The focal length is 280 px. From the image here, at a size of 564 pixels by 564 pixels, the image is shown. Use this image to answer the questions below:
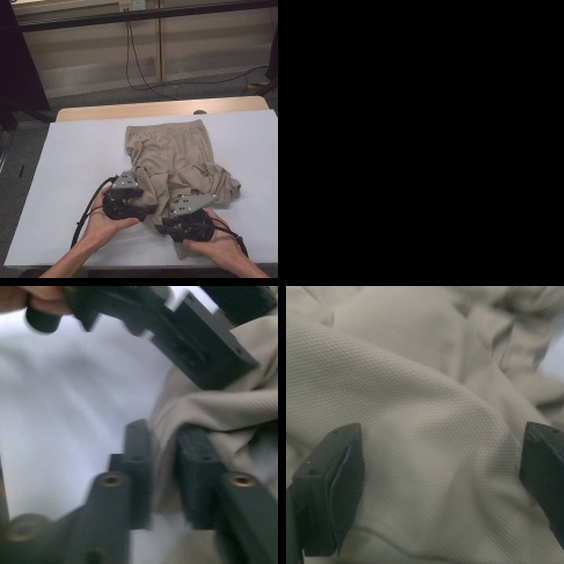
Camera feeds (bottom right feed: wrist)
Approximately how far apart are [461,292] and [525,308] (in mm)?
52

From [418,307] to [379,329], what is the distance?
0.092ft

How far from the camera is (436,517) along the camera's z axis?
10.9 centimetres

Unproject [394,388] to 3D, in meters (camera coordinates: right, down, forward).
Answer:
(-0.013, -0.015, 0.117)

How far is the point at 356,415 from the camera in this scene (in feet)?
0.40

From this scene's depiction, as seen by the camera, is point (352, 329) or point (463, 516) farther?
point (352, 329)

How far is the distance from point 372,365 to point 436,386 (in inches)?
1.09

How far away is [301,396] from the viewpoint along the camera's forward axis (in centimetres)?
12.5

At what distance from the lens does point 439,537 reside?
0.11 metres

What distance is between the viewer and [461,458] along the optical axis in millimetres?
117

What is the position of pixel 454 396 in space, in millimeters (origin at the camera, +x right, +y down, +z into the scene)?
(12, -12, 118)

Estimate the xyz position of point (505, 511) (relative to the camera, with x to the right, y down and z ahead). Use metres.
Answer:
(0.033, 0.036, 0.116)

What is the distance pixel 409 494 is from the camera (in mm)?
113

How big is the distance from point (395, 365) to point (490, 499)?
0.224 feet

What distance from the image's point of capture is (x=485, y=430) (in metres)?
0.12

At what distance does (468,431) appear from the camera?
4.57 inches

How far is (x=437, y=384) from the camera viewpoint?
0.12 meters

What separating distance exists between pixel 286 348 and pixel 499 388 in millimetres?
114

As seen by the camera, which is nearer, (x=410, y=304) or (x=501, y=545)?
(x=501, y=545)

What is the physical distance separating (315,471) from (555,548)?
0.10 m
